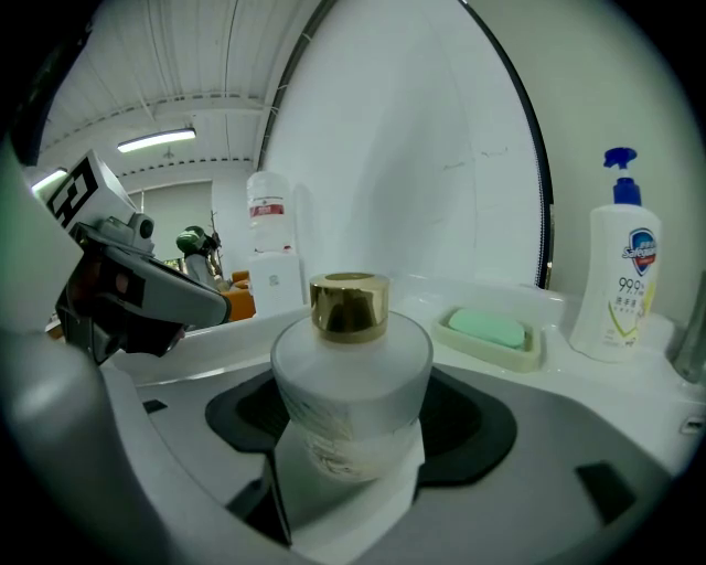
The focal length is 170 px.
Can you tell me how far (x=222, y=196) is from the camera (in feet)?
8.85

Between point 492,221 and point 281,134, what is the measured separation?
198.0 cm

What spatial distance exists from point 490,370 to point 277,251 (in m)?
1.05

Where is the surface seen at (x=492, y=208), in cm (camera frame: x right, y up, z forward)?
(20.4, 10.8, 19.3)

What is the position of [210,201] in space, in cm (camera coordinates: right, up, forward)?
(-302.3, 166.9, 264.1)

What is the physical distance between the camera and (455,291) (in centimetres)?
25.0

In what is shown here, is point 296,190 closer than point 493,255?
No

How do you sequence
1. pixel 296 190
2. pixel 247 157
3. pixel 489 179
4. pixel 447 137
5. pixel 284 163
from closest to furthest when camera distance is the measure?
pixel 489 179 → pixel 447 137 → pixel 296 190 → pixel 284 163 → pixel 247 157

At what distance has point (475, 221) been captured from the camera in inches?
8.59

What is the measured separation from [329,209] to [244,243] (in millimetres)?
3330

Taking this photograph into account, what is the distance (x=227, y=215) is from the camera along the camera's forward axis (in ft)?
9.24

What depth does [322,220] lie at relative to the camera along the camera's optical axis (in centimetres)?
67.2

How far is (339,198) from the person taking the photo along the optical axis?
0.54 m

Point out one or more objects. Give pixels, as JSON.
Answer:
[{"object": "gold cap", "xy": [350, 310]}]

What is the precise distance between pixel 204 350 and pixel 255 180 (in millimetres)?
1013

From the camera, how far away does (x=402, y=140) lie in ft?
0.97

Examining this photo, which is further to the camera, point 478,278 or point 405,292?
point 405,292

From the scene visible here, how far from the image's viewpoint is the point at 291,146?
98.8cm
